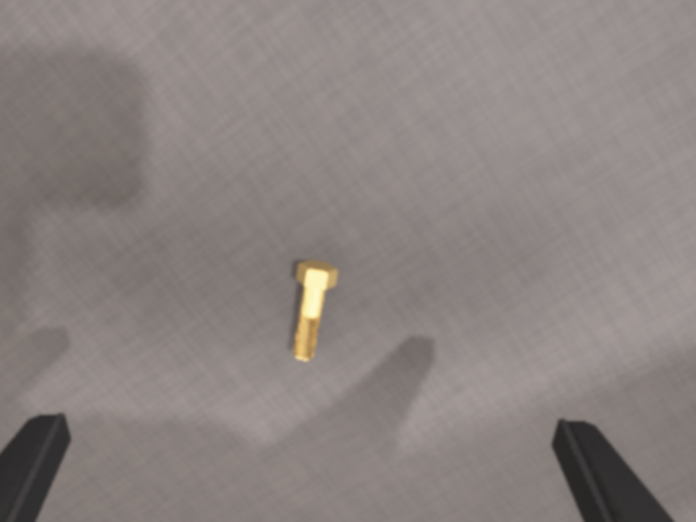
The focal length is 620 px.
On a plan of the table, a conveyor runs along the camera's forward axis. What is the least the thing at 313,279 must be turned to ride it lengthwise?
9 degrees

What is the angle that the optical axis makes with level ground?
72 degrees

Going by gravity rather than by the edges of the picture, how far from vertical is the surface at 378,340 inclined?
90 degrees

